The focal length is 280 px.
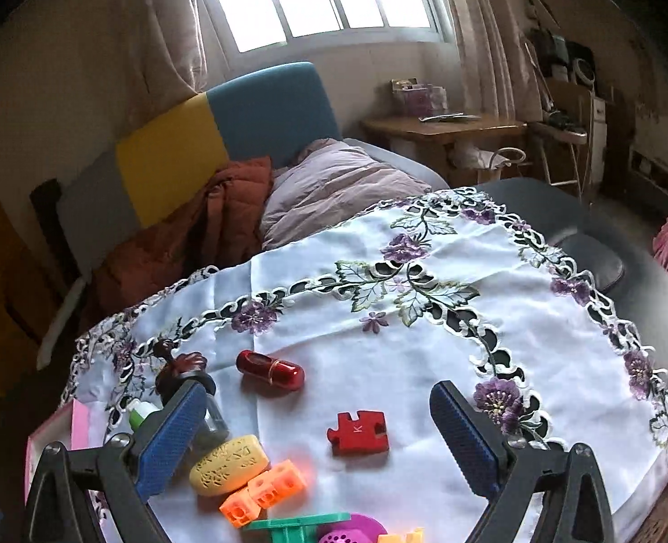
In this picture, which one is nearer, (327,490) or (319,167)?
(327,490)

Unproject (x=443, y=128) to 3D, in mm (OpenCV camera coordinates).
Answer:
(352, -463, 758)

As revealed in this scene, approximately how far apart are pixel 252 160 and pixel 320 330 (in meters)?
0.583

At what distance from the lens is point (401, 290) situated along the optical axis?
0.303 m

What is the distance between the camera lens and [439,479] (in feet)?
0.474

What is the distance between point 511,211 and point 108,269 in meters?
0.993

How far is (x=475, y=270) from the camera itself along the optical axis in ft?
0.980

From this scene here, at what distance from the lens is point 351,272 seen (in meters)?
0.342

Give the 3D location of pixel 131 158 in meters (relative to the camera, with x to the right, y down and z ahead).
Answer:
(-0.666, -0.407, 0.696)

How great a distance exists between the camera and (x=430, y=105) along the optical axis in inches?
39.37

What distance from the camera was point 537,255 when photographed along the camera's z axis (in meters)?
0.292

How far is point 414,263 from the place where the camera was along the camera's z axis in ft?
1.083

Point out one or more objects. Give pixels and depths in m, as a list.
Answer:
- red capsule (270, 370): 0.232 m
- orange cubes (264, 491): 0.145 m
- yellow oval block (228, 465): 0.160 m
- green stand (294, 538): 0.107 m

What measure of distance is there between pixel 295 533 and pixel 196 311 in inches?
12.46

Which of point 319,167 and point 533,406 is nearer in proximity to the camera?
point 533,406

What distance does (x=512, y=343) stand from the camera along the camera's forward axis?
0.704ft

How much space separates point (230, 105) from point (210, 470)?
92.9cm

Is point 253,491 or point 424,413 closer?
point 253,491
